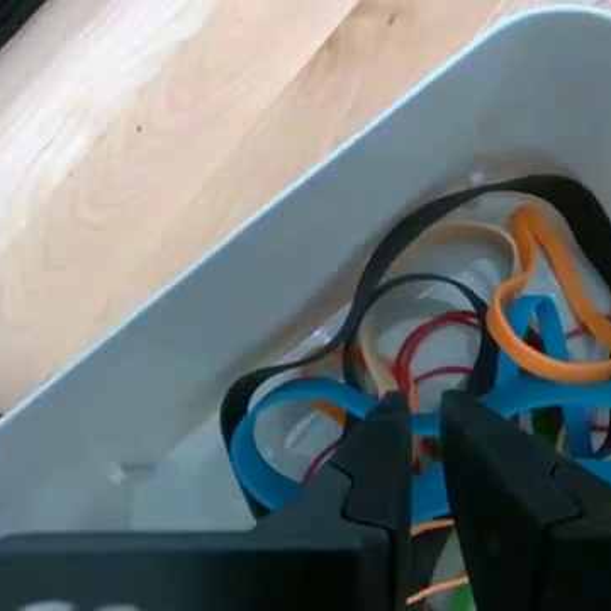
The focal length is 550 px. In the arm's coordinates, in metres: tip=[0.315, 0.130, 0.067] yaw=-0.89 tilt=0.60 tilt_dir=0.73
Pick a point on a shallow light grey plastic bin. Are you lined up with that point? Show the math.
Shallow light grey plastic bin: at (555, 100)
Spot straight below the gripper: (409, 425)
Error right in the image ≈ 0.037 m
Error up in the image ≈ 0.078 m
Image right, in the arm's axes = (cos(yaw), sin(yaw)) = (cos(-0.89), sin(-0.89)) = (0.629, -0.777)
Image up, in the arm's axes = (-sin(yaw), cos(yaw)) = (0.777, 0.629)
Move = error right × image right + error up × image up = 0.037 × (0.629, -0.777) + 0.078 × (0.777, 0.629) = (0.084, 0.020) m
Goal = tip + move = (0.315, 0.130) + (0.084, 0.020) = (0.399, 0.150) m
Length of the move = √(0.084² + 0.020²) = 0.086 m
Lined up (within 0.02 m)? 0.086 ≥ 0.02, so no
